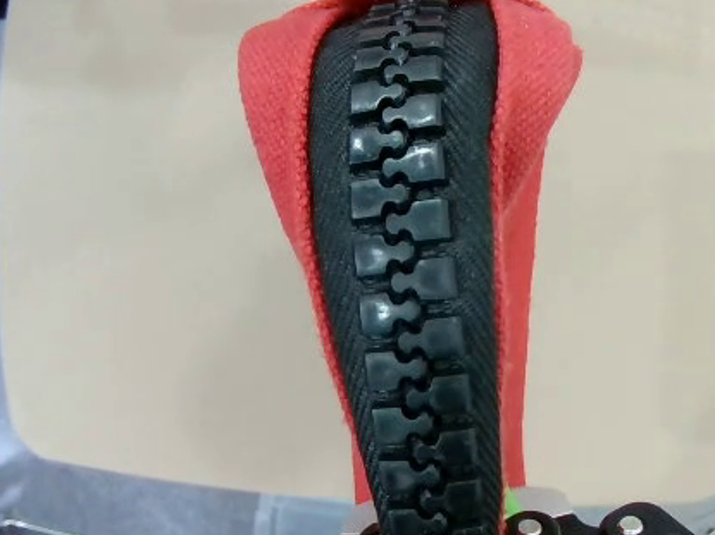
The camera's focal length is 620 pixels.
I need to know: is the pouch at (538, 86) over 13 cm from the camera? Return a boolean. False
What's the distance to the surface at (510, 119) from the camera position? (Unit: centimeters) The depth is 9.2 cm.
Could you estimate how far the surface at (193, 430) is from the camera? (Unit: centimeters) Looks like 44.1 cm.
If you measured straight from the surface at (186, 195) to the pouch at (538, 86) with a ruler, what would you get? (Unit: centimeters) Somewhere around 34.3 cm.
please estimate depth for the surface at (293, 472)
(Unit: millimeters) I'd estimate 445 mm.
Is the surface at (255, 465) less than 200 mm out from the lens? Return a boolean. False
